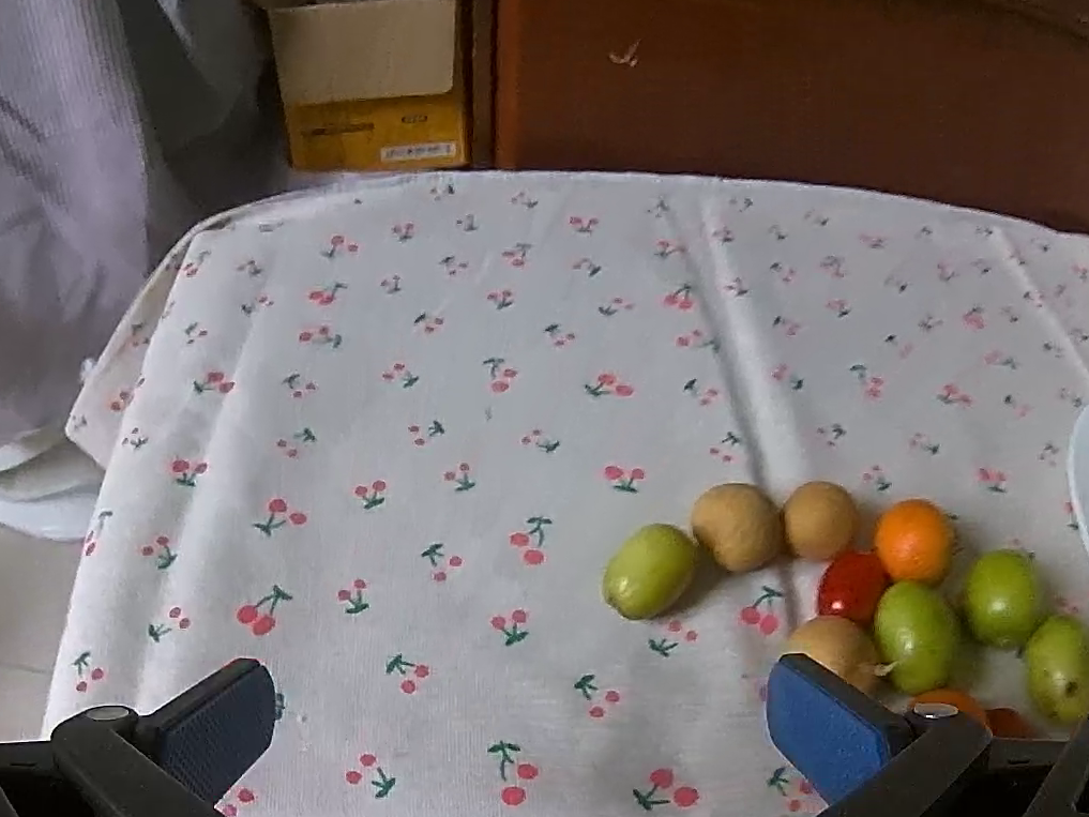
### What would you say the width of the green fruit seen at (649, 572) is? Tell me briefly.
My estimate is 3.1 centimeters.

### Depth estimate for the green fruit seen at (649, 572), please. Tell me briefly.
I'd say 23.4 centimeters.

### How far is the cherry-print cloth from where the picture was taken? Tell me briefly.
Its depth is about 29.2 centimeters.

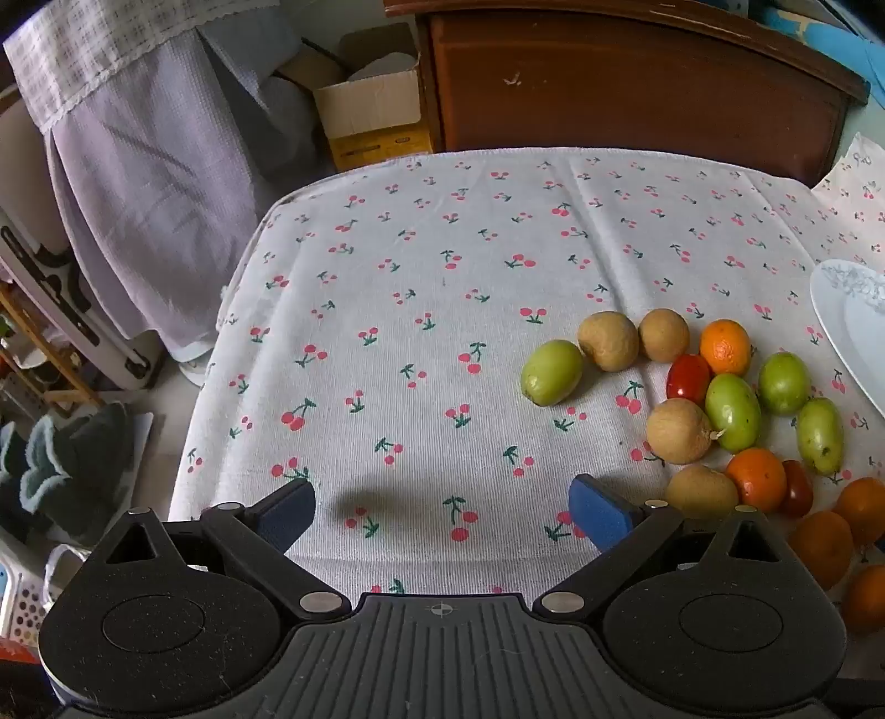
### Depth estimate for the green fruit seen at (554, 368), please. Tell me briefly.
I'd say 17.1 centimeters.

### How far is the orange seen at (723, 338) from where the picture was taken? Tell me briefly.
Its depth is about 16.1 centimeters.

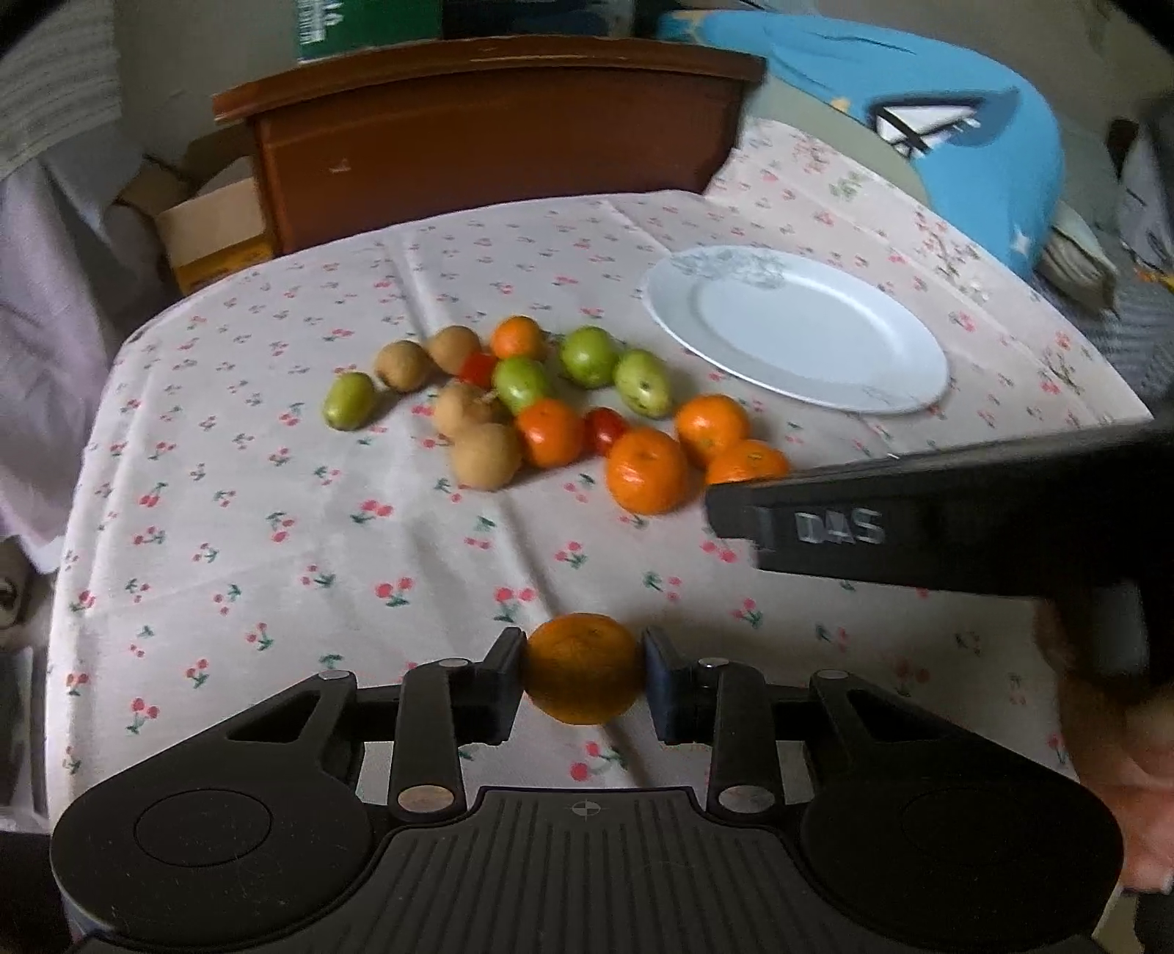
### Depth estimate for the white plate, please. Tell me briefly.
I'd say 32.5 centimeters.

### How far is the cherry-print cloth from where the picture was taken? Tell me briefly.
Its depth is about 20.2 centimeters.

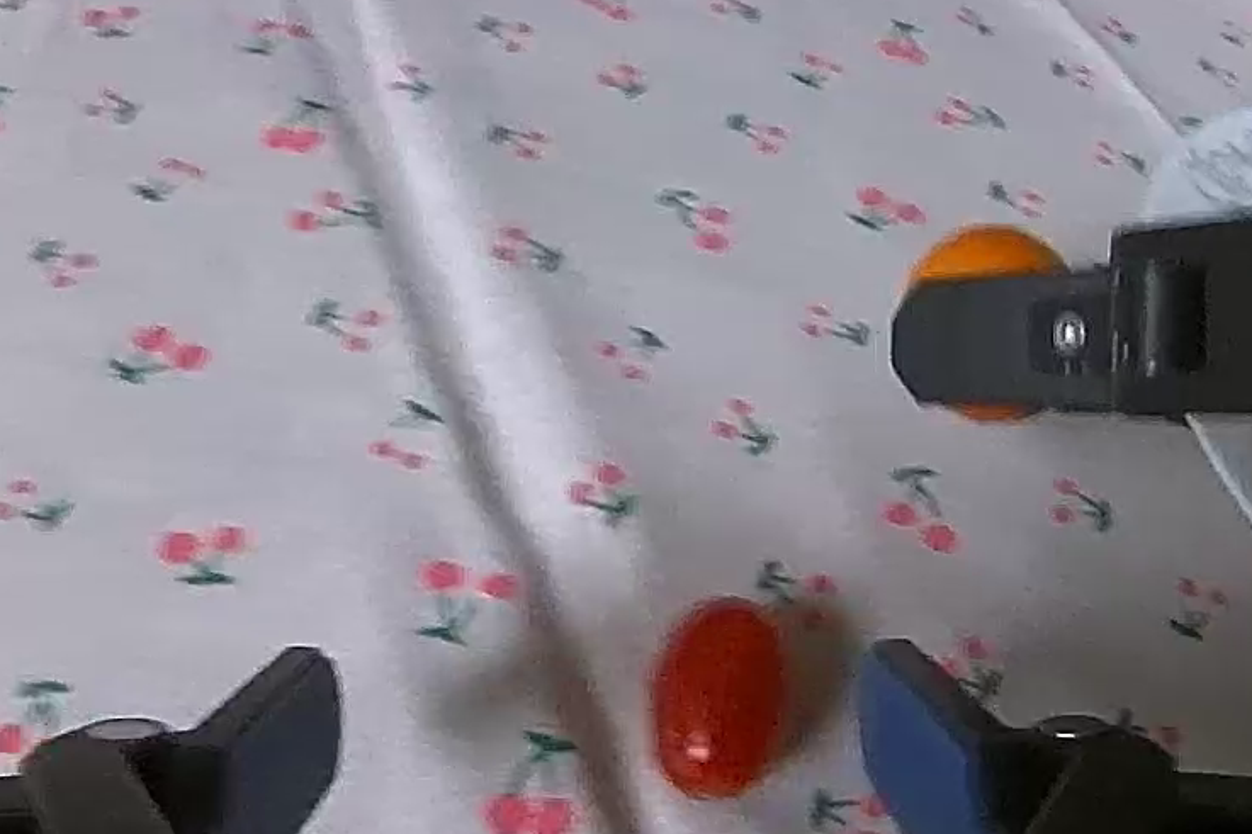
### Depth estimate for the small red tomato, please. Tell me briefly.
I'd say 18.1 centimeters.

